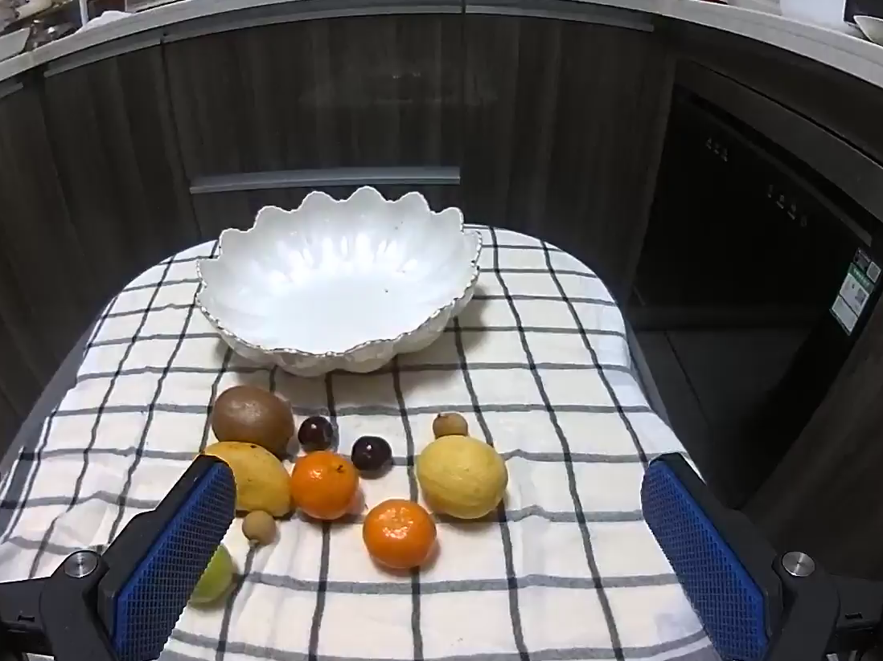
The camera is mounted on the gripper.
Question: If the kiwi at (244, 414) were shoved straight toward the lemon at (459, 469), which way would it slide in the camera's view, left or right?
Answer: right

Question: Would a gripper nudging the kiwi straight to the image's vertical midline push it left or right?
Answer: right

